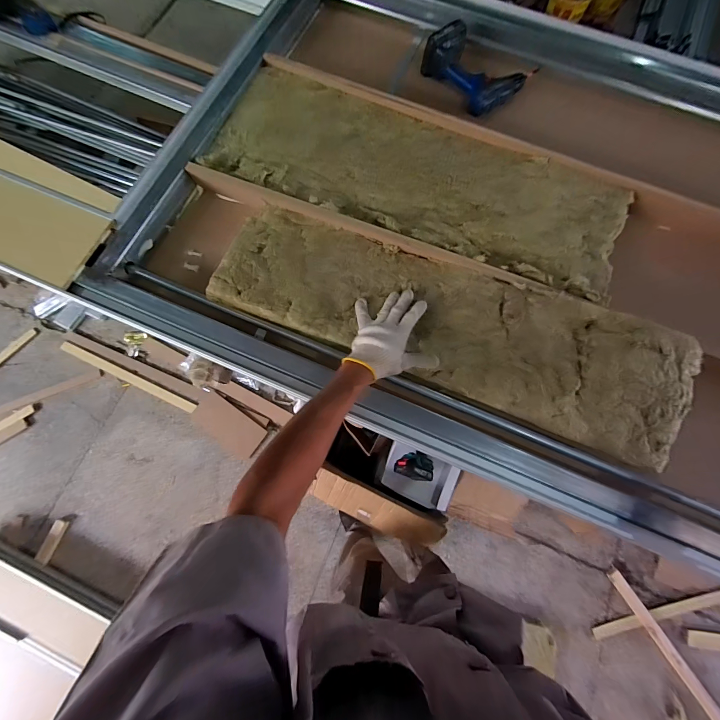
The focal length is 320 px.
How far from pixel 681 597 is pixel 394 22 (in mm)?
2381

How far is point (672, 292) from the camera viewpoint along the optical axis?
1.095 m

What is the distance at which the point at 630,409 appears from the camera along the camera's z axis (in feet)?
1.822

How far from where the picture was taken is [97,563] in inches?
52.64

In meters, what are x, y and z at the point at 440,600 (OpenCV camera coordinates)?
(0.136, 0.406, 0.534)

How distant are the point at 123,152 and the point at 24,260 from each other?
2.852 ft

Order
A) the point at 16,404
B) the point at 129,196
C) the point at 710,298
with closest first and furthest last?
the point at 129,196
the point at 710,298
the point at 16,404

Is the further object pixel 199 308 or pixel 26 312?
pixel 26 312

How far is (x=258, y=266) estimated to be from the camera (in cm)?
61.4

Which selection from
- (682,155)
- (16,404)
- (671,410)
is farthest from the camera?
(16,404)

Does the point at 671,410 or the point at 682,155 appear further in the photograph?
the point at 682,155

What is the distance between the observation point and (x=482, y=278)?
2.046 feet

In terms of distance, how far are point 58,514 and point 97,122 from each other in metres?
1.934

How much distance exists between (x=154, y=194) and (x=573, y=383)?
2.920ft

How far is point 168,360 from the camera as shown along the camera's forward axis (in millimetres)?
1550

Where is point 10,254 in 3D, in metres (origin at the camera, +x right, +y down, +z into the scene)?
(-1.240, -0.374, 1.126)

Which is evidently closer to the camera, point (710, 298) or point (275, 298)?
point (275, 298)

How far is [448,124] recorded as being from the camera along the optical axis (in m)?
0.732

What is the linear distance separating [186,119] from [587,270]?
0.910 metres

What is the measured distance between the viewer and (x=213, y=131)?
70.6cm

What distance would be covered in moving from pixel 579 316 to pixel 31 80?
104.01 inches

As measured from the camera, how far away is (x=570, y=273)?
0.641m

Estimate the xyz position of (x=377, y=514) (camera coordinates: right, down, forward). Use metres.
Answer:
(0.058, 0.499, 1.026)
